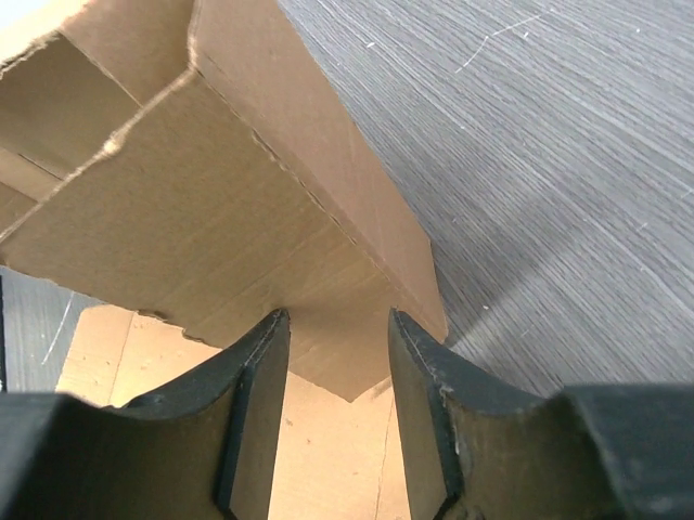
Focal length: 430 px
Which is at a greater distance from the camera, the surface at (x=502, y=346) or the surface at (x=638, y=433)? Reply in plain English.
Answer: I'd go with the surface at (x=502, y=346).
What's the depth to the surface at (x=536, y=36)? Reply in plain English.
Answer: Looks like 0.249 m.
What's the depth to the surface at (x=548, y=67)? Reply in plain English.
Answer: The surface at (x=548, y=67) sits about 0.239 m away.
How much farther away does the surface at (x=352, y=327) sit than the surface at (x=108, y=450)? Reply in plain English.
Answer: The surface at (x=352, y=327) is farther by 0.127 m.
